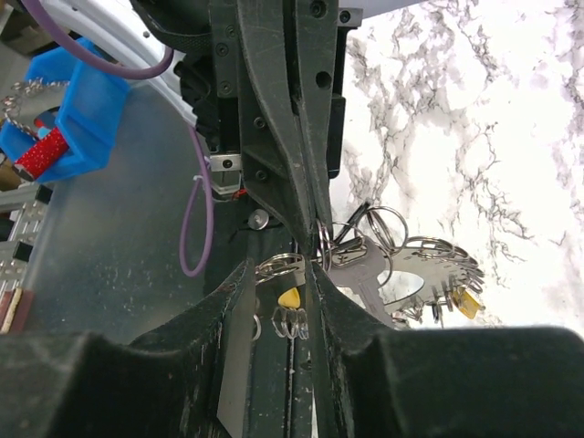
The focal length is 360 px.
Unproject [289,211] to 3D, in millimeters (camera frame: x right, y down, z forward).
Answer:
(-2, -5, 177)

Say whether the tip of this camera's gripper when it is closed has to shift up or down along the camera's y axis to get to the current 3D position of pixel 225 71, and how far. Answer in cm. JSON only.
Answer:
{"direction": "up", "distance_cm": 9.6}

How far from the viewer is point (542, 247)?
1.151 feet

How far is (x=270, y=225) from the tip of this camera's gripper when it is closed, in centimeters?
32.5

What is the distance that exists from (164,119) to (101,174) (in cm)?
15.4

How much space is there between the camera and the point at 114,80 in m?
0.701

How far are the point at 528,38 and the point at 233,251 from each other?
0.467 m

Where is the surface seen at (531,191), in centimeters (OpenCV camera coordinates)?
(25.1, -3.2, 37.5)

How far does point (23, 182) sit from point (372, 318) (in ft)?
2.899

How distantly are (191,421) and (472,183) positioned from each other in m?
0.410

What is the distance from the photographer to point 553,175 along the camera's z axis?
374 mm

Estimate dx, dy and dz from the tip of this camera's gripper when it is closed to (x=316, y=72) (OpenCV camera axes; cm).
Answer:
(1.6, -8.8, 1.6)

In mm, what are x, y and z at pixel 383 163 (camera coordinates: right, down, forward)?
(113, -72, 454)

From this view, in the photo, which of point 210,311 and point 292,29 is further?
point 292,29

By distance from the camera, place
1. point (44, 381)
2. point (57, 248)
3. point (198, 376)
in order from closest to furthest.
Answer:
point (44, 381)
point (198, 376)
point (57, 248)

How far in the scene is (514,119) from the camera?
0.414 m

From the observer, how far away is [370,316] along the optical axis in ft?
0.293

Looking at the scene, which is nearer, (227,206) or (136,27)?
(136,27)

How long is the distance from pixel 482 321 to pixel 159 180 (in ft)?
1.648

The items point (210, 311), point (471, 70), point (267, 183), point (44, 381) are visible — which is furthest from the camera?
point (471, 70)

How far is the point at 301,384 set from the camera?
38.4 cm

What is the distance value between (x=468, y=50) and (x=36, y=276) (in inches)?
29.94

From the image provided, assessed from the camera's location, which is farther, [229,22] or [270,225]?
[270,225]

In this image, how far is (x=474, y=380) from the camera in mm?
31

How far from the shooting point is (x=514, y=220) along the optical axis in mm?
370

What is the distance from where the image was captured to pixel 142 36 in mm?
304

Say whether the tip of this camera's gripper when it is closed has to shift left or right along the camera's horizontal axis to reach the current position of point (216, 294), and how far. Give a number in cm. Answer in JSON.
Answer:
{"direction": "left", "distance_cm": 1.8}
